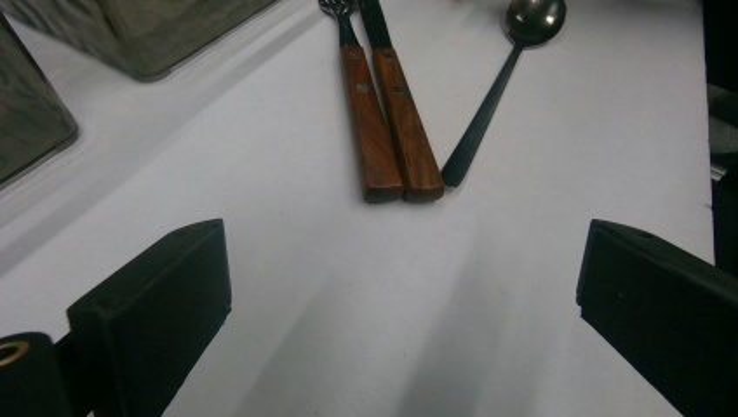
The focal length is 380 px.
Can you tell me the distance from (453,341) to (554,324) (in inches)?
1.53

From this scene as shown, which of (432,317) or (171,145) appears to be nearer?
(432,317)

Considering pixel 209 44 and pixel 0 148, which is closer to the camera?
pixel 0 148

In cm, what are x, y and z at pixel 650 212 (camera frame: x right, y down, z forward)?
(12.7, 0.2, 17.0)

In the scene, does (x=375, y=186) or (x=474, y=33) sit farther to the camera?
(x=474, y=33)

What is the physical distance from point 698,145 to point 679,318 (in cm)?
19.0

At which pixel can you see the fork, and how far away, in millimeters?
(366,131), 164 millimeters

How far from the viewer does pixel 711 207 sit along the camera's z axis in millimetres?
175

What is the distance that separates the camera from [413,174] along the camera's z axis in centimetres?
15.3

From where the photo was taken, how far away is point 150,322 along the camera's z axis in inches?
2.47

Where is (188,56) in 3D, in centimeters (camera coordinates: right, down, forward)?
(-9.3, -7.9, 19.4)

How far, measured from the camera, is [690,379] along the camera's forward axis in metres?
0.06

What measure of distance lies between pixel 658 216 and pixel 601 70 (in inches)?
4.30

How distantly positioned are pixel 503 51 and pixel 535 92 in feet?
0.13

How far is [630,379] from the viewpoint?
0.13 m

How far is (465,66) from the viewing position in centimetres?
21.8

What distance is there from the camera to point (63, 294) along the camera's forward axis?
12.3 centimetres

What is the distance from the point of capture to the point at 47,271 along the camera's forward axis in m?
0.13
